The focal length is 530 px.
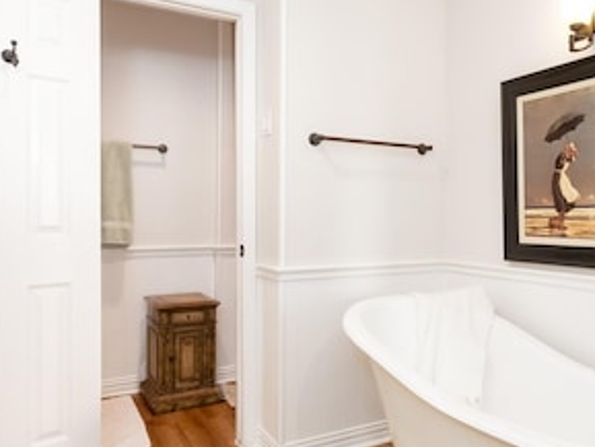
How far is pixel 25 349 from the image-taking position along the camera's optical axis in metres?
2.31

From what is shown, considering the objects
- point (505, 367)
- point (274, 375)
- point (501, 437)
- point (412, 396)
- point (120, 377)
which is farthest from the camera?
point (120, 377)

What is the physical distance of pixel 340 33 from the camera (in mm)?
2673

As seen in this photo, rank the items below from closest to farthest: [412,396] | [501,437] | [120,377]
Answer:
[501,437], [412,396], [120,377]

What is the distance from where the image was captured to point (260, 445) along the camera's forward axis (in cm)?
275

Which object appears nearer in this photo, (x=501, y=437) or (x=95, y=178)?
(x=501, y=437)

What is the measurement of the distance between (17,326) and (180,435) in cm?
110

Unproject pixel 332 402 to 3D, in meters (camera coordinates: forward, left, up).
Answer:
(2.67, -0.20, -0.89)

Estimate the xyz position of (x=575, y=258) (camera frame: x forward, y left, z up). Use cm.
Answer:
(204, -117, -15)

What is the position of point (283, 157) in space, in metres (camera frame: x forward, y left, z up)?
(2.57, 0.03, 0.31)

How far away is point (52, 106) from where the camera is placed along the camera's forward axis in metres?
2.34

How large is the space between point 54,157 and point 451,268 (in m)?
1.90

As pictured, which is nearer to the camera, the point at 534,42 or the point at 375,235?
the point at 534,42

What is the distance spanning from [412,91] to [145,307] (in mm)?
2238

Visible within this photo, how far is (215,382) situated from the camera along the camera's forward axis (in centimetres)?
353

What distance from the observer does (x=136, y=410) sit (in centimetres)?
342

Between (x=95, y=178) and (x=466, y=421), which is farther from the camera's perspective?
(x=95, y=178)

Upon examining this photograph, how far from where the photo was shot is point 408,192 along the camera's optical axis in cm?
283

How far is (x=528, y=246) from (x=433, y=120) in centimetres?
94

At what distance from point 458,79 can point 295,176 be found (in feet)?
3.50

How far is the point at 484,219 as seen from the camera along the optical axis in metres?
2.62

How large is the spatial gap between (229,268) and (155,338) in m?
0.66

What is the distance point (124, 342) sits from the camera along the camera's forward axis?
3748mm
